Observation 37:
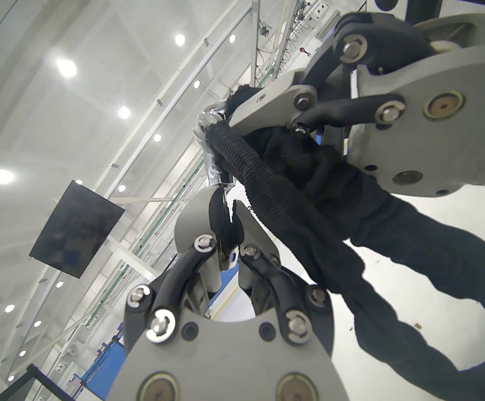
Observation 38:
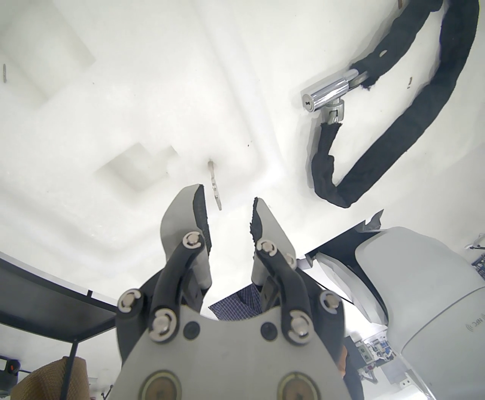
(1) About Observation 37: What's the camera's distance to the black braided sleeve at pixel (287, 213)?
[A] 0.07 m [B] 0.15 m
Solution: [A] 0.07 m
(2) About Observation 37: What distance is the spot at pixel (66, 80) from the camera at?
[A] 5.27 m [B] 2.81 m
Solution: [B] 2.81 m
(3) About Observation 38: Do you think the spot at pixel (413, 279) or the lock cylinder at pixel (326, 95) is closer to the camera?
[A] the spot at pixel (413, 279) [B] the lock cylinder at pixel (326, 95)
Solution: [B] the lock cylinder at pixel (326, 95)
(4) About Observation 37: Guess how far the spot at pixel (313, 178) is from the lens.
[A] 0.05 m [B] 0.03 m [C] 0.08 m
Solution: [C] 0.08 m
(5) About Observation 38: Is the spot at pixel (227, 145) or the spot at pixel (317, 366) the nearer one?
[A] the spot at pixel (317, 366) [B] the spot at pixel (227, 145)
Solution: [A] the spot at pixel (317, 366)
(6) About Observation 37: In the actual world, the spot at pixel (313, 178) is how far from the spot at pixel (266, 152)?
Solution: 0.03 m
